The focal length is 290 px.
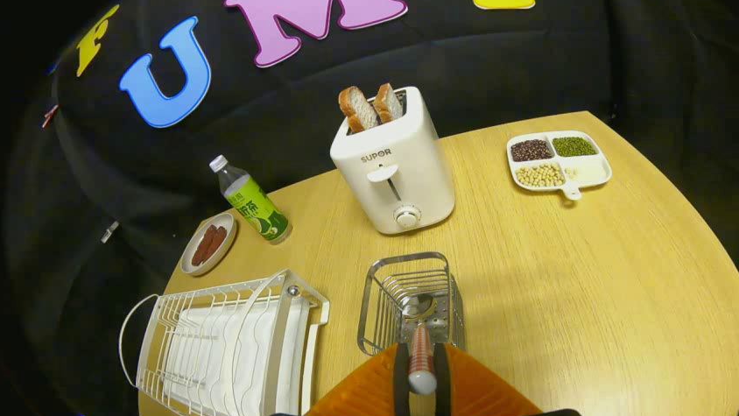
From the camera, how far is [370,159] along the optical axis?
32.9 cm

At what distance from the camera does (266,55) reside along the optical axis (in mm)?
559

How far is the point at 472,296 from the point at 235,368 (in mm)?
377

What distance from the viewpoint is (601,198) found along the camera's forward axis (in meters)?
0.302

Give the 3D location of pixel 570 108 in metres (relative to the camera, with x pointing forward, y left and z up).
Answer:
(0.614, -0.537, 0.344)

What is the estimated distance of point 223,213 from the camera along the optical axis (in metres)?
0.727

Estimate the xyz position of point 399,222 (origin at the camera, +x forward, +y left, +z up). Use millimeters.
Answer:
(379, -40, -22)

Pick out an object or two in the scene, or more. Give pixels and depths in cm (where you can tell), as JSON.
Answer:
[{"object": "white wire dish rack", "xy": [224, 355]}, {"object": "green-labelled bottle", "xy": [252, 201], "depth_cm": 48.6}, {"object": "spoon", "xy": [420, 347]}, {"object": "wire basket", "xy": [406, 261]}, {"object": "white toaster", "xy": [394, 166], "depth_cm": 32.5}]

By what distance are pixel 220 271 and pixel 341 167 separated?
17.25 inches

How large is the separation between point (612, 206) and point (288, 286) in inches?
17.05

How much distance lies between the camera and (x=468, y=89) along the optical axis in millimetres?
613

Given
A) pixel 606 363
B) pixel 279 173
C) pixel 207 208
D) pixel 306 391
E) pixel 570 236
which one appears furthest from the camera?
pixel 207 208

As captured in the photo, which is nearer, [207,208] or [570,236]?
[570,236]

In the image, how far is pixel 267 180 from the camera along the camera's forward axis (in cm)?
79.7

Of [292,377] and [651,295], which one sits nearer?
[651,295]

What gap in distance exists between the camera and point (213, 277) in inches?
22.54

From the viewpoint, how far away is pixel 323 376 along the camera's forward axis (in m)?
0.284

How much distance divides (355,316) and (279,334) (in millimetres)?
103
